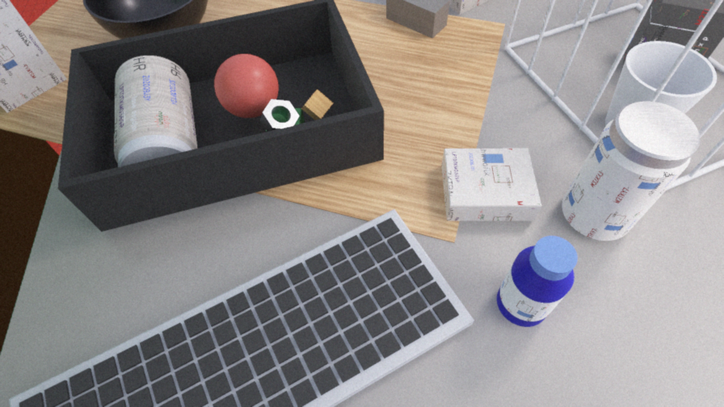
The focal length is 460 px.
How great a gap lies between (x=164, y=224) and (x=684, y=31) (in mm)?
594

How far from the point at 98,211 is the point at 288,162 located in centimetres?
18.6

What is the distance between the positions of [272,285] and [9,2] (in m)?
0.436

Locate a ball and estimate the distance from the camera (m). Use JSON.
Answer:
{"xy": [246, 85], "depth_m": 0.460}

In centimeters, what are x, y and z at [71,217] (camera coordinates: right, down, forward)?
(-30.2, 1.5, 47.4)

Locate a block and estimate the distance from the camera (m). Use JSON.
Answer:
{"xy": [317, 105], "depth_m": 0.480}

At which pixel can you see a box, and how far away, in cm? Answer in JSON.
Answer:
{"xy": [490, 185], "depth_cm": 44.2}

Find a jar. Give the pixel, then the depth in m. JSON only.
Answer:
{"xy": [629, 169], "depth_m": 0.353}

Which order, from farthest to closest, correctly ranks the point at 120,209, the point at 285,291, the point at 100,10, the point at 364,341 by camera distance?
the point at 100,10 > the point at 120,209 > the point at 285,291 > the point at 364,341

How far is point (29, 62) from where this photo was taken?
0.548 metres

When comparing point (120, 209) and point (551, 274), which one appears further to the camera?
point (120, 209)

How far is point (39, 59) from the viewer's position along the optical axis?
1.817 ft

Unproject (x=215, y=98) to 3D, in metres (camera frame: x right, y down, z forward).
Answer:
(-0.180, -0.128, 0.558)

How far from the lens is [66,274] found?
438mm

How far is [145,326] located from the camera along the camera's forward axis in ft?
1.333

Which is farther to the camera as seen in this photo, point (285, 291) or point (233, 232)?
point (233, 232)

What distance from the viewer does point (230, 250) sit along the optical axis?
446mm

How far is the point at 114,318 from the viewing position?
41.1 centimetres

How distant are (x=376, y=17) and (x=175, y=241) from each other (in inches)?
16.20

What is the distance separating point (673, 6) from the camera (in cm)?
48.4

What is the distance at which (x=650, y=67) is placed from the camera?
1.603ft
